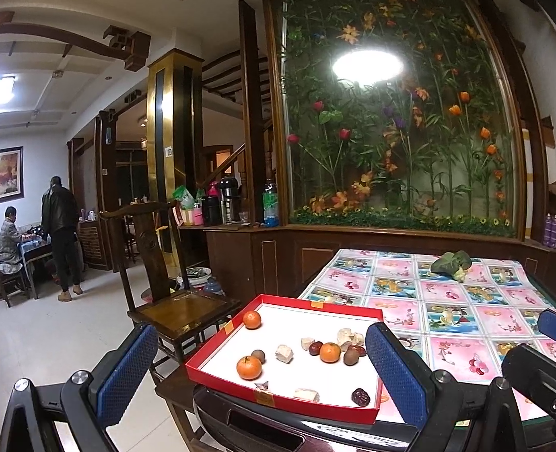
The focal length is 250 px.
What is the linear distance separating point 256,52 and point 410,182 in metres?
1.691

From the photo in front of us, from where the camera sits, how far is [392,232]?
1.477m

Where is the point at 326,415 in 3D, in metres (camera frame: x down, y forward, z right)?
(0.216, 0.220, 0.061)

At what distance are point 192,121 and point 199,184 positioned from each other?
2.162ft

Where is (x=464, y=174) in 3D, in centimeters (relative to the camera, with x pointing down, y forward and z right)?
(-38.8, 131.4, 127.5)

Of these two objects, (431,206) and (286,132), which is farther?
(286,132)

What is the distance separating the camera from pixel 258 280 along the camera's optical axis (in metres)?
1.823

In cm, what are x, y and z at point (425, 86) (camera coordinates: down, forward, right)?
(-99.1, 129.4, 103.0)

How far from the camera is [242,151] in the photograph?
2080mm

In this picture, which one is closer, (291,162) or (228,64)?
(291,162)

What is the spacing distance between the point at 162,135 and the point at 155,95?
0.495 metres

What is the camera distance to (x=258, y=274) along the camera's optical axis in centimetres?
181.9

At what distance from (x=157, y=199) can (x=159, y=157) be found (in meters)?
0.421

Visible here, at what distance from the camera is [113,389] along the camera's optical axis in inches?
2.16

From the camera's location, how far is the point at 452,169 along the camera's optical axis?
1.349 meters

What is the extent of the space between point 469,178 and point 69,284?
15.010 ft

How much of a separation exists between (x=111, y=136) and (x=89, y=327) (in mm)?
2839

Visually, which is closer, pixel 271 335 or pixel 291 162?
pixel 271 335

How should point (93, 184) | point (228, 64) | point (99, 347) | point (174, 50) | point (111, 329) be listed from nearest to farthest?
point (99, 347) < point (111, 329) < point (174, 50) < point (228, 64) < point (93, 184)

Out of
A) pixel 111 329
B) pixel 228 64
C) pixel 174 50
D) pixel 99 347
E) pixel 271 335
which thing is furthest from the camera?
pixel 228 64

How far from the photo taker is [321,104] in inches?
63.72

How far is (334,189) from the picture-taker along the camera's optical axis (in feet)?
5.590

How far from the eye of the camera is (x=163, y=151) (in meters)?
2.132
